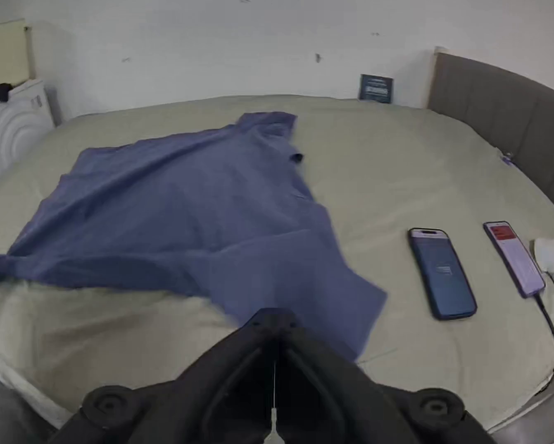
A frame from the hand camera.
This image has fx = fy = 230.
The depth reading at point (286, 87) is 1.001m.
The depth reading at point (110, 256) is 0.254m.
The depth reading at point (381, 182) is 0.416m.
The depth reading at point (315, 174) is 0.436m.
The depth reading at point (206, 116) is 0.732m.
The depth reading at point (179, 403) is 0.047m.
